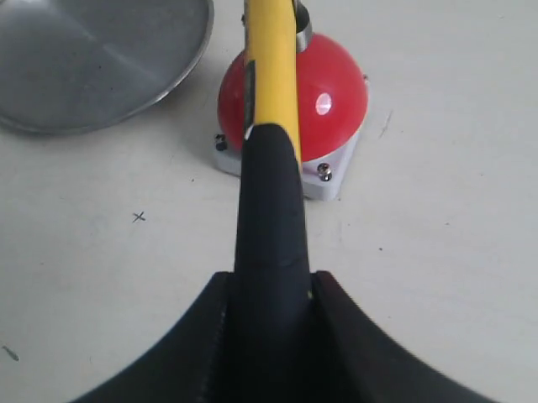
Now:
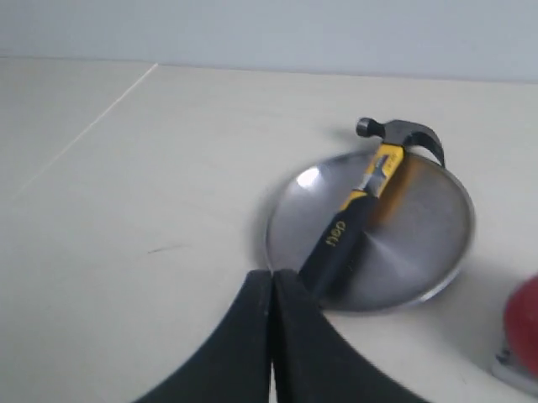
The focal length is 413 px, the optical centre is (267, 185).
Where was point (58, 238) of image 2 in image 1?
out of view
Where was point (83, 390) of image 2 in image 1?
out of view
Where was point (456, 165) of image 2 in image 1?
out of view
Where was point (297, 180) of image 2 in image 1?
out of view
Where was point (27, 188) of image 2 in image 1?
out of view
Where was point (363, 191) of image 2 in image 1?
out of view
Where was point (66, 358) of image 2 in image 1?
out of view
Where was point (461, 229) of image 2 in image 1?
[199, 29]
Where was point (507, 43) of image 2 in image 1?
out of view
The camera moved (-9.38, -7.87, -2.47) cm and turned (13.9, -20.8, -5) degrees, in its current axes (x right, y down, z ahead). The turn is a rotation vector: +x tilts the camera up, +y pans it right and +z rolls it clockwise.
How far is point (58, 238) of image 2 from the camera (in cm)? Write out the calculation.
Match in image 1: out of view, so can't triangulate
Estimated depth ≈ 58.5 cm
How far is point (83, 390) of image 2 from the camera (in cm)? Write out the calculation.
Match in image 1: out of view, so can't triangulate
Estimated depth ≈ 40.7 cm
